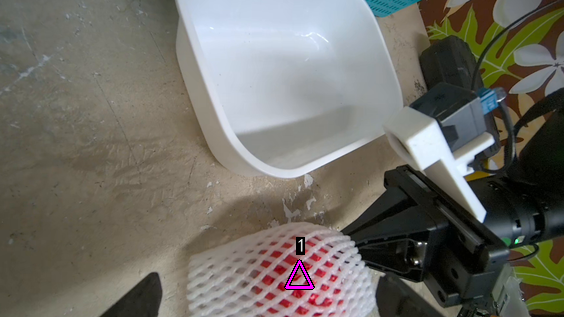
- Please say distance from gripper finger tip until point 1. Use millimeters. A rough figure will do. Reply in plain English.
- Point 1 sits 55 mm from the gripper's fingertips.
